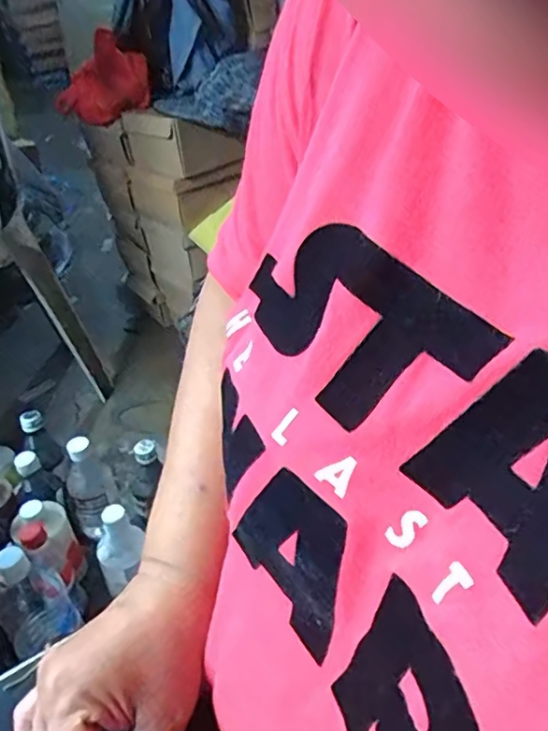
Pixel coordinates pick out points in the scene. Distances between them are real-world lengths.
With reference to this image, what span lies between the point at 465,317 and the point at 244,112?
975 mm

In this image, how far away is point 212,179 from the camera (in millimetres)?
1101

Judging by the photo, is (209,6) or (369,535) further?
(209,6)

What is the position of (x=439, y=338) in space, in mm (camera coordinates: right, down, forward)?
(49, -8, 168)

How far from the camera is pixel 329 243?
195 mm

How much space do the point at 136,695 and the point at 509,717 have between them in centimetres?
18.8

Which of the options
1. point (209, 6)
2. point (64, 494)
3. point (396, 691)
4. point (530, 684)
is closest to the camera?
point (530, 684)

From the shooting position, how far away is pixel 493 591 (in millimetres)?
135

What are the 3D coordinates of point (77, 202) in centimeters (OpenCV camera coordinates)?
(-76.3, -63.3, 220.2)

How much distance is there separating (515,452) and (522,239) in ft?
0.188

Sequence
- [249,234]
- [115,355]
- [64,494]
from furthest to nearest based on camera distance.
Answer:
[115,355] → [64,494] → [249,234]

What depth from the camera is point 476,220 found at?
16.3cm

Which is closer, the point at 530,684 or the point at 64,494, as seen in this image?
the point at 530,684

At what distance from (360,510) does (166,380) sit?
3.636ft

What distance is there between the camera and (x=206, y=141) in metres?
1.061

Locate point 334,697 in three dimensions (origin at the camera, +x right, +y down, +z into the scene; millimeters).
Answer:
(19, 103, 176)

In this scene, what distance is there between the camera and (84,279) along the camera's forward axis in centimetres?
158.3

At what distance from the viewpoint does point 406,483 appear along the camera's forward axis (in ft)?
0.545

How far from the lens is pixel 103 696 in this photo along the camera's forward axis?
9.73 inches

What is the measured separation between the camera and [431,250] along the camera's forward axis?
0.171 metres

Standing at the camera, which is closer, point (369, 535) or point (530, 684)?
point (530, 684)

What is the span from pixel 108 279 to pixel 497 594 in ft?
5.155

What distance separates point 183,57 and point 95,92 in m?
0.183
